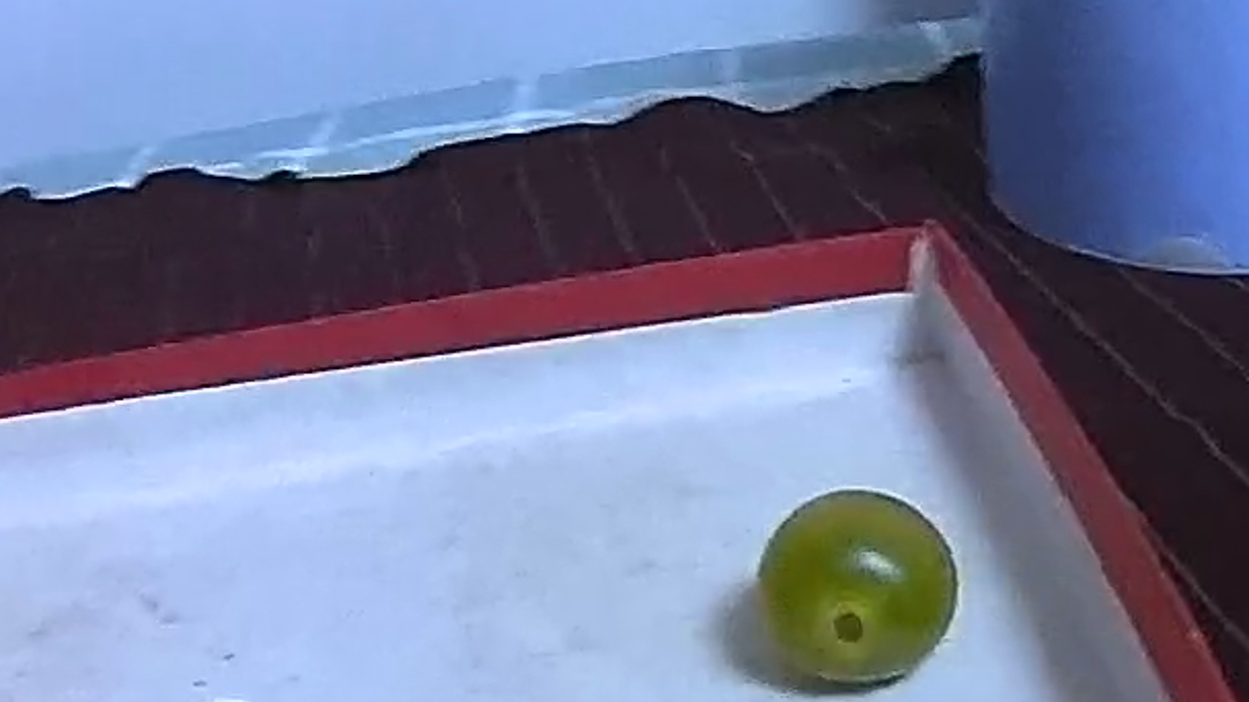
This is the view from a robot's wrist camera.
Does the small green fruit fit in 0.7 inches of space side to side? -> no
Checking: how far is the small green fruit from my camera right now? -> approx. 9.8 inches
